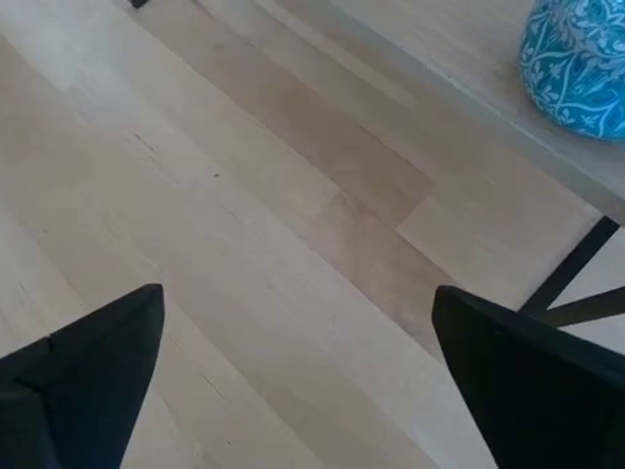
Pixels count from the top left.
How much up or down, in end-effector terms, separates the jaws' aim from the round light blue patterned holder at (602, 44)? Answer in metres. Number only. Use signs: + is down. -0.064
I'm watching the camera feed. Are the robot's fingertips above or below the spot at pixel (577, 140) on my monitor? below
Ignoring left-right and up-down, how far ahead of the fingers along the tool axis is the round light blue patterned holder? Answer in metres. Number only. 0.027
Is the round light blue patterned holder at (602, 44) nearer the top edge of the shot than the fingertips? yes
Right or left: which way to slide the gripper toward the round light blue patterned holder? right
